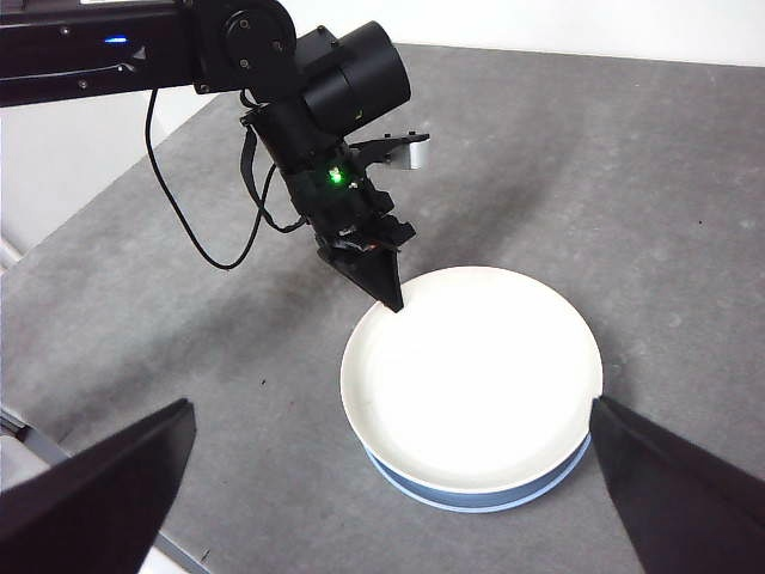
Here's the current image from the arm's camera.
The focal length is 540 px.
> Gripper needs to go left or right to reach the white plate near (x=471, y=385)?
right
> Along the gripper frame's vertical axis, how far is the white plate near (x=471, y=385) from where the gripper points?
6.5 inches down
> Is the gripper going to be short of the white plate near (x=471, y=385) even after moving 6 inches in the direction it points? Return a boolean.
True
